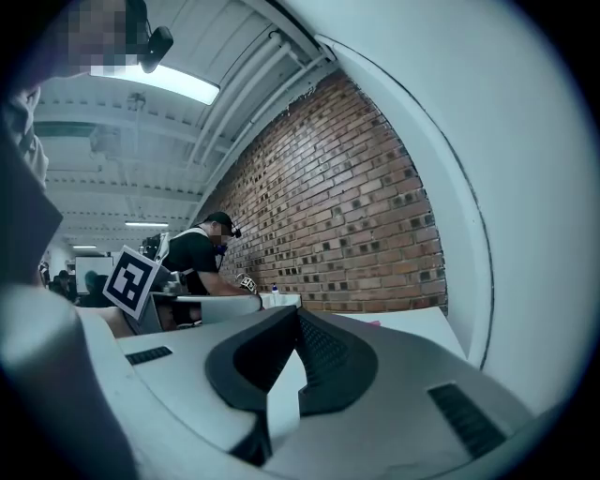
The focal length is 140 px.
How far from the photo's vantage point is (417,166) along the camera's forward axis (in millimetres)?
486

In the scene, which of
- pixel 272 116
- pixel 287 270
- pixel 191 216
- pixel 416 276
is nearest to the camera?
pixel 416 276

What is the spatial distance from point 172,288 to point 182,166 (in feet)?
8.898

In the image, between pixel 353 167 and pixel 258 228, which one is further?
pixel 258 228

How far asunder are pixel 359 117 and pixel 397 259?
0.851m

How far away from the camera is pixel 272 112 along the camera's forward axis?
1.141 m

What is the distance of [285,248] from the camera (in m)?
1.039

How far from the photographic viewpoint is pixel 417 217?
53.5 cm

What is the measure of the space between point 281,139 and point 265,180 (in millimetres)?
395

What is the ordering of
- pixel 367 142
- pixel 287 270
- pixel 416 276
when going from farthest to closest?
pixel 287 270, pixel 367 142, pixel 416 276

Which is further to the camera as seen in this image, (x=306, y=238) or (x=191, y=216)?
(x=191, y=216)

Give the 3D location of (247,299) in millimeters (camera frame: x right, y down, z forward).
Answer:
(-66, 74, 160)

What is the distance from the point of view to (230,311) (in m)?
0.143

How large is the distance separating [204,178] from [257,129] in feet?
5.400

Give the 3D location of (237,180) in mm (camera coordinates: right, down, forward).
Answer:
(-756, -708, 1550)

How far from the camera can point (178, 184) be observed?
226.2 centimetres

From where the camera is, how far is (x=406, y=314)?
47.4cm

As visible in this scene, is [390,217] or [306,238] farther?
[306,238]

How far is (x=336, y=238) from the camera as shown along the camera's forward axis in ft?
2.599

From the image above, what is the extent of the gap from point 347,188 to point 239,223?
47.06 inches

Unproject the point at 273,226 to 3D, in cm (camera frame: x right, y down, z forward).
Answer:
(-22.0, -10.4, 112.4)

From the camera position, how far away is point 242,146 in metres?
1.475

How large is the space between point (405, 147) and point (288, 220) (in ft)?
2.782
